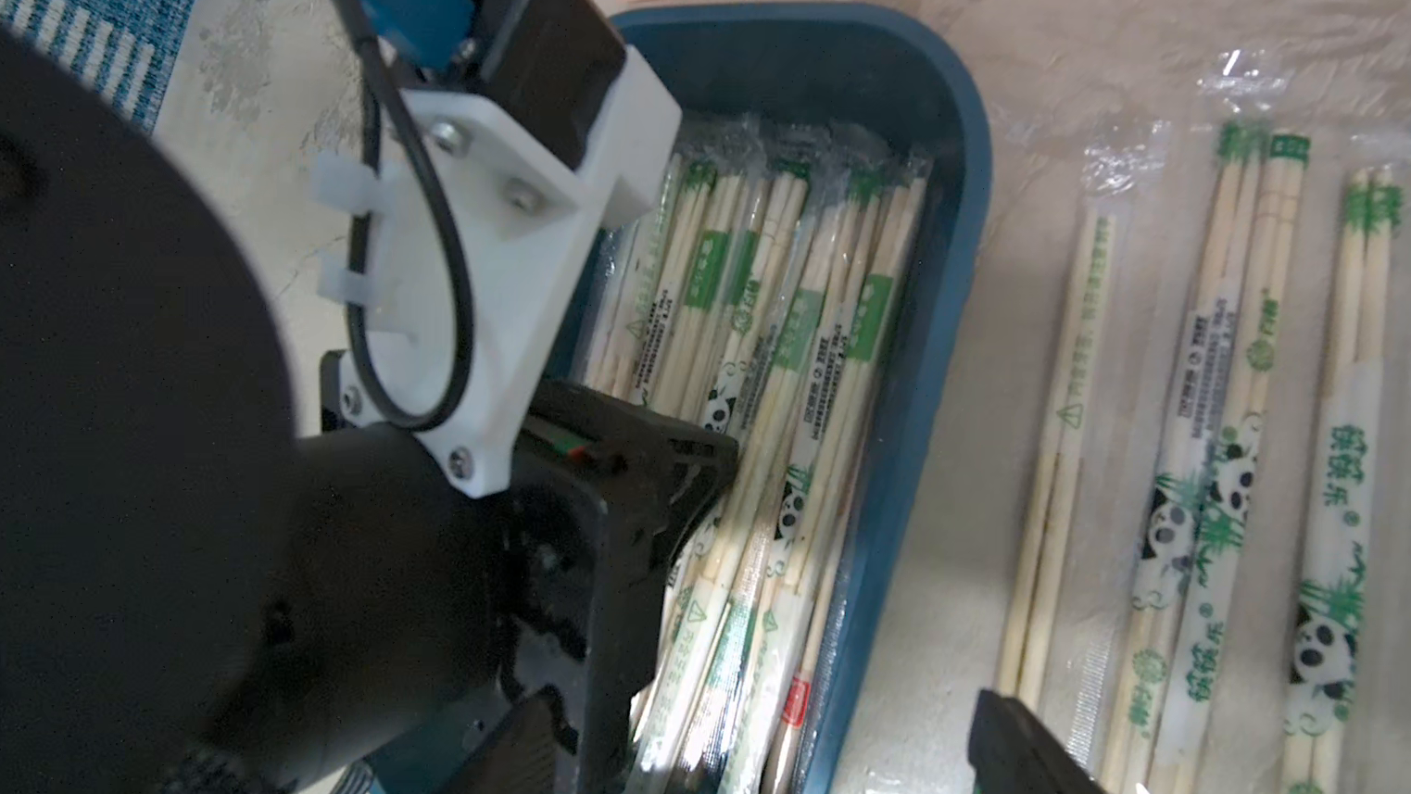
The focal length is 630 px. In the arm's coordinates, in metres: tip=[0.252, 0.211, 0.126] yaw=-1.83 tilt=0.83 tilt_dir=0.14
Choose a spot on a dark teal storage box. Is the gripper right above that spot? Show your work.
Dark teal storage box: at (799, 63)
Going straight down, the gripper lands at: (851, 701)
Error right in the picture ~ -0.011 m
Error up in the picture ~ 0.164 m
Picture right, in the arm's axes = (cos(yaw), sin(yaw)) = (cos(-1.83), sin(-1.83)) = (-0.256, -0.967)
Picture up, in the arm's axes = (-sin(yaw), cos(yaw)) = (0.967, -0.256)
Move = error right * picture right + error up * picture up = -0.011 * (-0.256, -0.967) + 0.164 * (0.967, -0.256) = (0.161, -0.031) m
Target = tip + move = (0.252, 0.211) + (0.161, -0.031) = (0.413, 0.180) m
Distance to move = sqrt(0.161**2 + (-0.031)**2) = 0.164 m
Lined up (within 0.02 m)? 0.164 >= 0.02, so no
